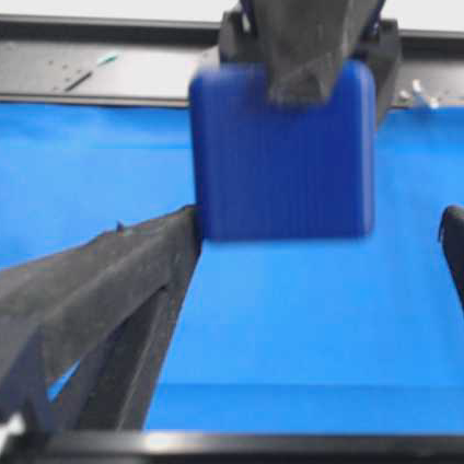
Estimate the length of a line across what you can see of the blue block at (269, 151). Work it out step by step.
Actual size ≈ 3.8 cm
Edge pixels: (194, 153), (372, 149)
Size in pixels = √((372 − 194)² + (153 − 149)²) = 178 px
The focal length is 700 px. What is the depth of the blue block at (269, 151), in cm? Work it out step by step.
Depth = focal length × actual size ÷ size in pixels = 700 × 3.8 ÷ 178 = 14.9 cm
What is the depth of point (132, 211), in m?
0.603
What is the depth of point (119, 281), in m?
0.116
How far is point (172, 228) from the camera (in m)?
0.143
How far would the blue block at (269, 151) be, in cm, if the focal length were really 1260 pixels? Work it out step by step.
Depth = focal length × actual size ÷ size in pixels = 1260 × 3.8 ÷ 178 = 26.9 cm
